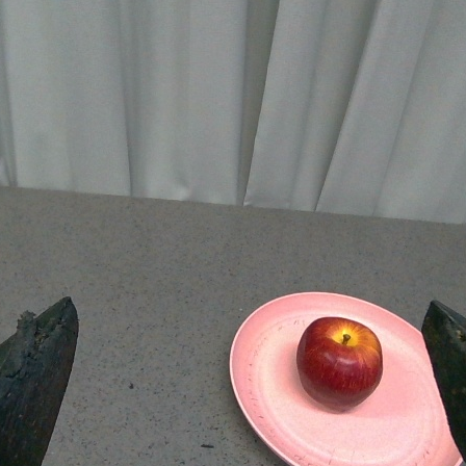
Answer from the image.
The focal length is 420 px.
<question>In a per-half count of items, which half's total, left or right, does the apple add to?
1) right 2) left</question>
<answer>1) right</answer>
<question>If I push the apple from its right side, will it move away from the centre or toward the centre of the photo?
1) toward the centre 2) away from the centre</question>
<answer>1) toward the centre</answer>
